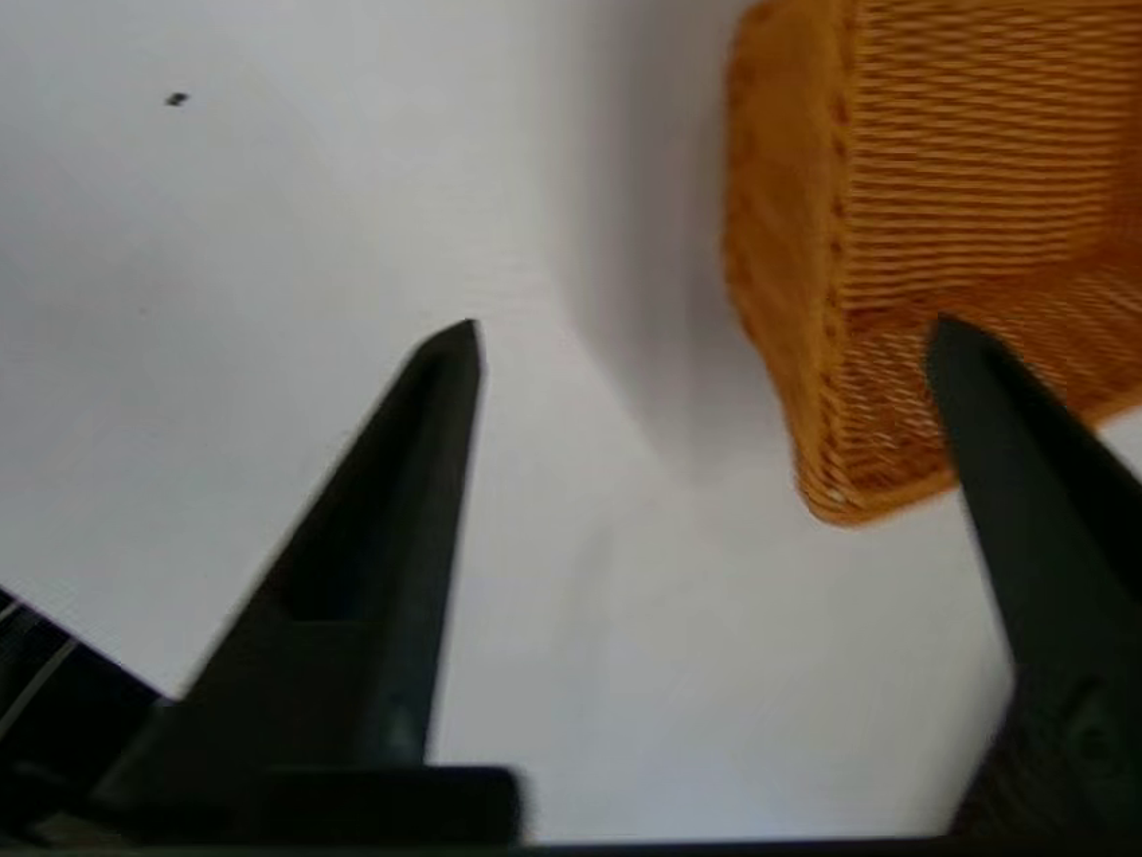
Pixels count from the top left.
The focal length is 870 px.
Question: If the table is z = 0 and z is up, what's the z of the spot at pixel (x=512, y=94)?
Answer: 0.0 cm

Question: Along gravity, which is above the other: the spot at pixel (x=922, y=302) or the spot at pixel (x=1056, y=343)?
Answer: The spot at pixel (x=1056, y=343)

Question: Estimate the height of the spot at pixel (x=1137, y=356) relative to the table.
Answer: 7.5 cm

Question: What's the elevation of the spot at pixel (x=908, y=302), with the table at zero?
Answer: 1.5 cm

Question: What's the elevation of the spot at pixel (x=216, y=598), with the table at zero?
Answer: 0.0 cm

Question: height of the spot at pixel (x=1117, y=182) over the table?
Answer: 1.6 cm

